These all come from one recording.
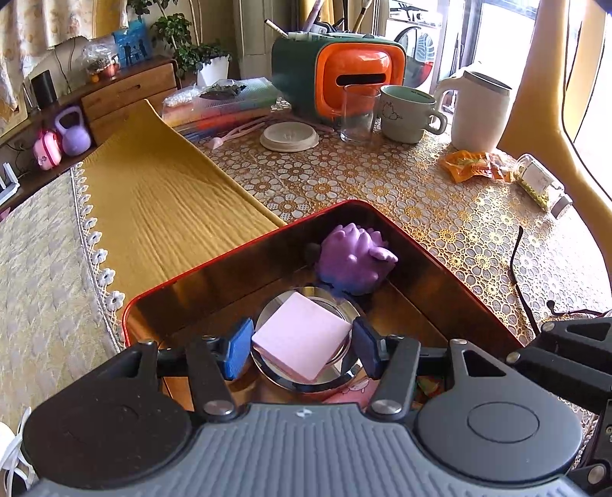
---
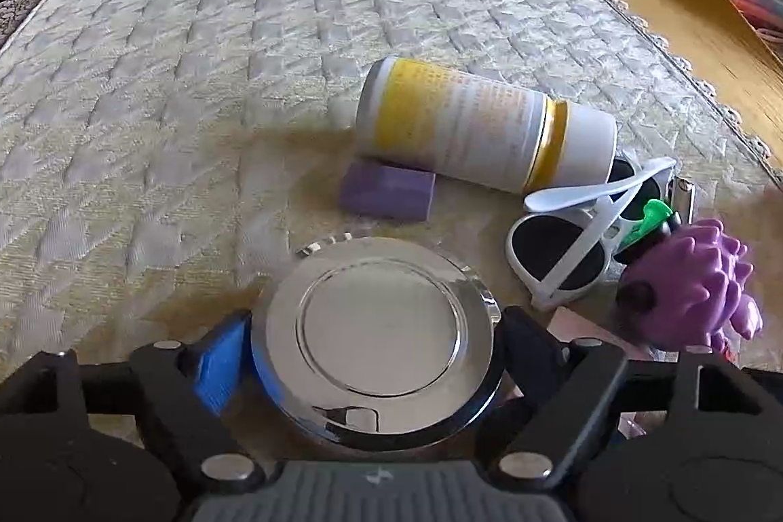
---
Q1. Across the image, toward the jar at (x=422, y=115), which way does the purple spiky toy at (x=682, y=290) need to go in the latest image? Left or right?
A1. left

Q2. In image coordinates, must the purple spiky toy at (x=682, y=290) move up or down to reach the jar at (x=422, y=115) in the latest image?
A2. up

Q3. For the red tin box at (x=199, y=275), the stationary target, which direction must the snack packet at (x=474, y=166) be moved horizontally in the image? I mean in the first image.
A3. left

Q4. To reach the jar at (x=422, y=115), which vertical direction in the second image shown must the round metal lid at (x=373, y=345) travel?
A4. up

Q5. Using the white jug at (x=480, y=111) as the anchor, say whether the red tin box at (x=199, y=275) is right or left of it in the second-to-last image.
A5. left

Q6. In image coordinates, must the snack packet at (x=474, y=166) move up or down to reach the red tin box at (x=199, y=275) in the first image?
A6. down

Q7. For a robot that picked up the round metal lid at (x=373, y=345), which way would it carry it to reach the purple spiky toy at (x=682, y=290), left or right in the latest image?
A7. right

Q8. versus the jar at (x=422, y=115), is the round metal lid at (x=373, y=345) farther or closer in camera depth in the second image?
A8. closer

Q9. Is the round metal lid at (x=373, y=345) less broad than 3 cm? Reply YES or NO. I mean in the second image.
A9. NO.

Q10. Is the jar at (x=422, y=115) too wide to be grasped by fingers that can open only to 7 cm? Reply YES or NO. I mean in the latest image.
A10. NO.

